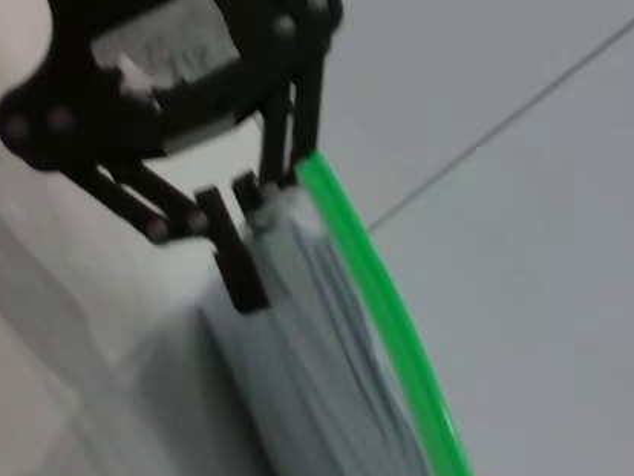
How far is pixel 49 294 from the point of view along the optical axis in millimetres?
267

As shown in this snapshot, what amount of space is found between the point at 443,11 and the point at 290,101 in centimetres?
56.1

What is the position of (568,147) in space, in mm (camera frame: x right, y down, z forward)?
(166, -60, 618)

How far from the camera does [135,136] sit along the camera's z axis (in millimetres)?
221

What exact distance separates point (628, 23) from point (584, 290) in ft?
0.713

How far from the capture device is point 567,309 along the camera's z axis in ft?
1.831

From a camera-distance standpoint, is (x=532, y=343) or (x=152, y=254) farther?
(x=532, y=343)

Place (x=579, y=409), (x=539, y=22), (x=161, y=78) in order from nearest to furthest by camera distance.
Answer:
(x=161, y=78) < (x=579, y=409) < (x=539, y=22)

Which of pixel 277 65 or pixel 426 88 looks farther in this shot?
pixel 426 88

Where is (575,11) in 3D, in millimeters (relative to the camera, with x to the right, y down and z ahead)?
(190, -168, 693)

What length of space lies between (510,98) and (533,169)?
8.8 cm

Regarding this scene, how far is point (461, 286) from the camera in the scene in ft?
1.996

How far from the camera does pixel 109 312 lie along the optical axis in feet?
0.953

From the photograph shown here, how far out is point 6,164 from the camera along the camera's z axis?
30.1 cm

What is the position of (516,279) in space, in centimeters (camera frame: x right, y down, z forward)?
(12.5, 2.6, 58.7)

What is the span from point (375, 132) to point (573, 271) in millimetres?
238

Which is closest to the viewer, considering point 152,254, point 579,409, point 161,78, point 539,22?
point 161,78

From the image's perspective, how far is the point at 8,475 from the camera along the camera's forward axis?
0.198 m

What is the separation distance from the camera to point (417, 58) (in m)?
0.756

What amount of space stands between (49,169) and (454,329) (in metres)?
0.408

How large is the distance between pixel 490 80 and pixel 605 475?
320mm

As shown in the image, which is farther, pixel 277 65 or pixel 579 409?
pixel 579 409

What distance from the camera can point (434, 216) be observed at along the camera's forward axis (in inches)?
25.48
